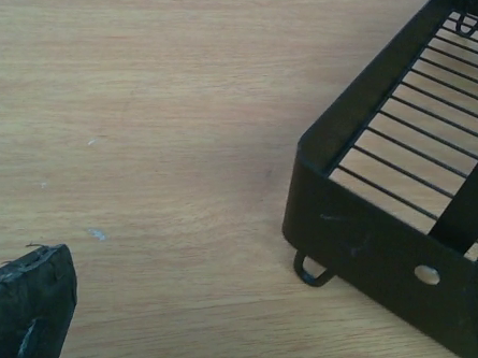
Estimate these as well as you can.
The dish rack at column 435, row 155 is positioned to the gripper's right.
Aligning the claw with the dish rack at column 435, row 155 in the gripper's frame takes 99 millimeters right and 57 millimeters down.
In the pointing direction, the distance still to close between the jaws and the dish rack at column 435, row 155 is 154 millimeters.
